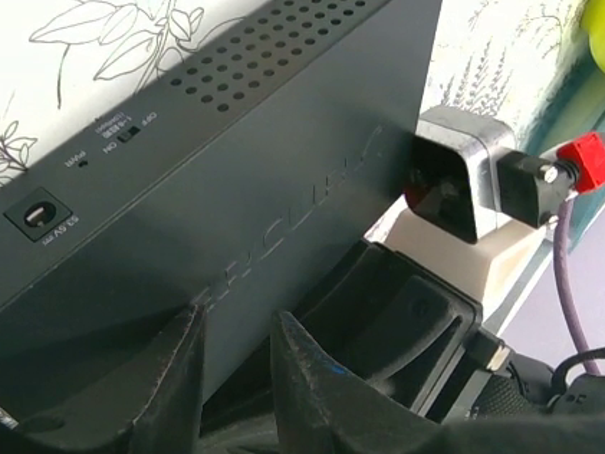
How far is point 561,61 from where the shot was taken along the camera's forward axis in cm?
48.1

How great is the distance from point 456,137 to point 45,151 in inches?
5.34

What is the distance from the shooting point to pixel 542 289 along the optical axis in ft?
2.560

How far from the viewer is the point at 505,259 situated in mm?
201

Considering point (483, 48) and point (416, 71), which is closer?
point (416, 71)

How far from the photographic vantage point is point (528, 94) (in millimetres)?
448

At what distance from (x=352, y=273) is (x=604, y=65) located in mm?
358

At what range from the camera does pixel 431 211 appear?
216mm

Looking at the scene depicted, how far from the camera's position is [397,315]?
0.197m

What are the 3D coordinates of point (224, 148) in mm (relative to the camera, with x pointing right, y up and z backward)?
(-17, 17, -125)

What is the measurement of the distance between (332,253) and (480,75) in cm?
17.7

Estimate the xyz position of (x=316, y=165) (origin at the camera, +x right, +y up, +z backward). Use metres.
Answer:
(0.004, 0.018, -0.166)

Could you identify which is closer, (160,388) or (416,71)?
(160,388)

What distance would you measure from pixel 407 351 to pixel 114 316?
4.05 inches

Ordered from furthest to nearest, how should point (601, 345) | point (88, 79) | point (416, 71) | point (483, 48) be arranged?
1. point (601, 345)
2. point (483, 48)
3. point (416, 71)
4. point (88, 79)

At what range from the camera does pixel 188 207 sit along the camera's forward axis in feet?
0.409

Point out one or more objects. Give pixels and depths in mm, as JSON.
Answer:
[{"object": "black switch", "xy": [224, 161], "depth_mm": 127}]

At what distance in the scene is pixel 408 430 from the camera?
7.1 centimetres
